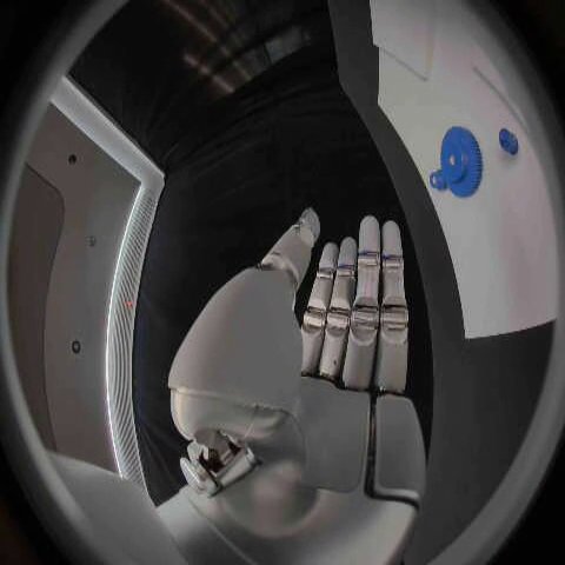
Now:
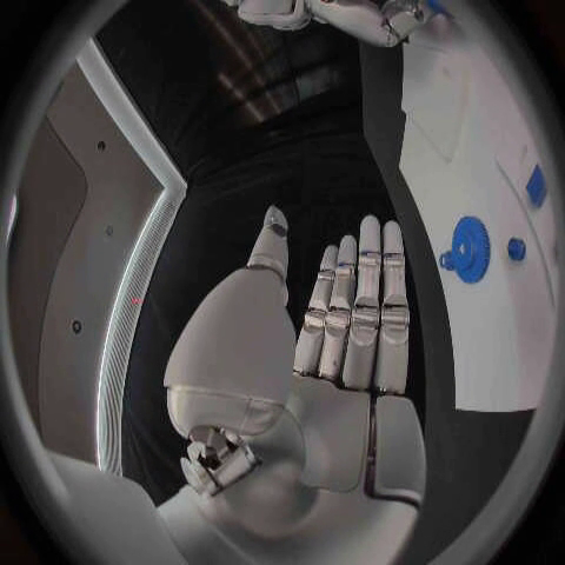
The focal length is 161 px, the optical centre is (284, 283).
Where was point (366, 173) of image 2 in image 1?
[346, 125]
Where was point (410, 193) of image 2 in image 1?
[391, 126]
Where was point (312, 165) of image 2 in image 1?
[289, 126]
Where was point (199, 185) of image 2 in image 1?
[176, 171]
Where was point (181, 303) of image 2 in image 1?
[173, 292]
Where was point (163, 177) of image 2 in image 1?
[138, 172]
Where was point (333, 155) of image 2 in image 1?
[310, 113]
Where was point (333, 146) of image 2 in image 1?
[310, 104]
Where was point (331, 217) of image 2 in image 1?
[313, 173]
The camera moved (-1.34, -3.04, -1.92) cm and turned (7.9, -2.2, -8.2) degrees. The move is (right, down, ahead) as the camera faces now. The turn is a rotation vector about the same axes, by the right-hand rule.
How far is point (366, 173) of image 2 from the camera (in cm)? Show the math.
Same point in image 1: (346, 125)
Lens distortion: too large to triangulate
Depth by eye ≈ 76.7 cm
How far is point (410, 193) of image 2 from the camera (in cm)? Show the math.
Same point in image 1: (391, 126)
Lens distortion: too large to triangulate
Depth by eye ≈ 24.7 cm
